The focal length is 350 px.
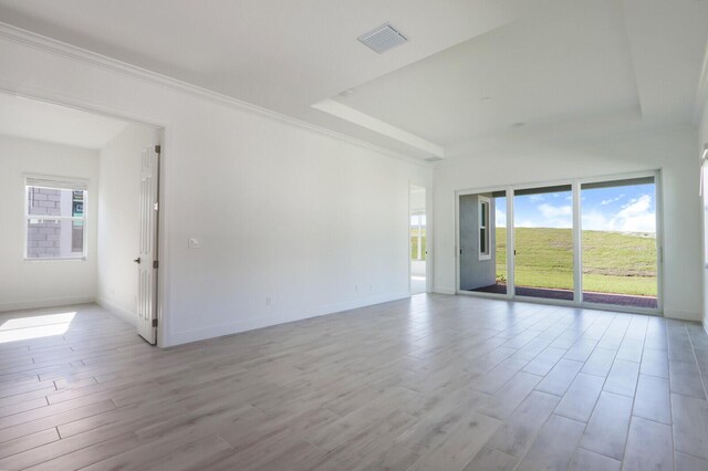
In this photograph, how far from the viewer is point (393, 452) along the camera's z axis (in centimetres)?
195

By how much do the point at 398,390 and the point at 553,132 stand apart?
222 inches

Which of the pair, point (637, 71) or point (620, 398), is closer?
point (620, 398)

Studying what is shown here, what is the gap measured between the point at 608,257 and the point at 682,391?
389cm

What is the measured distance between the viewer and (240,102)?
4.49 m

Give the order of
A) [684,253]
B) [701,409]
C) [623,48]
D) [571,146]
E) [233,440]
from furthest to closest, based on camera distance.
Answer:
[571,146] > [684,253] > [623,48] > [701,409] > [233,440]

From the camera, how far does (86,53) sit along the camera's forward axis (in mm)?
3312

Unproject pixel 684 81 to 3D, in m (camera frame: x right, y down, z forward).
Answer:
(3.66, -1.71, 3.83)

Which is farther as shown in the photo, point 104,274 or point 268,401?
point 104,274

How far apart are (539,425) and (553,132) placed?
5.56 metres

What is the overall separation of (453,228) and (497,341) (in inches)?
159

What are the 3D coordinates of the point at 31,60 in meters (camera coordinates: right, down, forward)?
(-2.87, -1.56, 3.08)

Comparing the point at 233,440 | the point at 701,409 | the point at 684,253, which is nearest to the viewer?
the point at 233,440

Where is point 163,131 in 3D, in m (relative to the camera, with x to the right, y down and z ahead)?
(-2.20, -1.20, 3.98)

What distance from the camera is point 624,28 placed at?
321 cm

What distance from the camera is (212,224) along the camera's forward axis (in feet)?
14.1

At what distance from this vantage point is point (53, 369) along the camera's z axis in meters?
3.27

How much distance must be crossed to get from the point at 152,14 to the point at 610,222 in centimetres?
707

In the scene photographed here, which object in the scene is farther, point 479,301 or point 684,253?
point 479,301

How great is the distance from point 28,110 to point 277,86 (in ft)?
12.7

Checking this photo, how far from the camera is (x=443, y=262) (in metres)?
7.96

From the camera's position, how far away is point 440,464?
1830 mm

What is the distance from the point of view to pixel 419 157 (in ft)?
24.5
